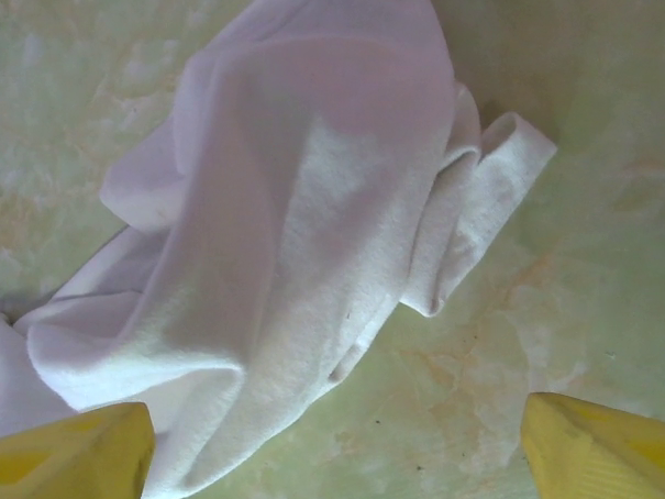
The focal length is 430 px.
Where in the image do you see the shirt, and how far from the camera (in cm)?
(303, 229), 12.0 cm

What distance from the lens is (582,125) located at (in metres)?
0.14

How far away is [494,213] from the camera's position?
14.8 cm

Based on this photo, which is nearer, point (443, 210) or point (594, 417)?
point (594, 417)

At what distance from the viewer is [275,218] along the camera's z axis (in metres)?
0.12

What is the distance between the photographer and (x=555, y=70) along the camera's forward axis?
0.14 m

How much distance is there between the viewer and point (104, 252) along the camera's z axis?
0.763 feet

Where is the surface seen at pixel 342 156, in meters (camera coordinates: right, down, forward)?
(0.003, -0.025, 0.116)

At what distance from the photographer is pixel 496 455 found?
151 mm

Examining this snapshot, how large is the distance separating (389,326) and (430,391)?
0.093 ft

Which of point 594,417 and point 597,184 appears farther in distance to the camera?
point 597,184

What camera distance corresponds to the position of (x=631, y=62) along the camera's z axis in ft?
0.45

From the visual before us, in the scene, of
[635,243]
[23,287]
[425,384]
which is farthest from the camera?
[23,287]

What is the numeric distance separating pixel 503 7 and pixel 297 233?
112 mm

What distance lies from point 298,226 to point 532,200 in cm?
8.4

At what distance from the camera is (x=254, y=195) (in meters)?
0.12

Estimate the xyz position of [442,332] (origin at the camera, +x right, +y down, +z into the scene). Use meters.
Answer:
(0.041, 0.031, 0.159)

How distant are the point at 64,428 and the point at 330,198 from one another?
7.9 centimetres
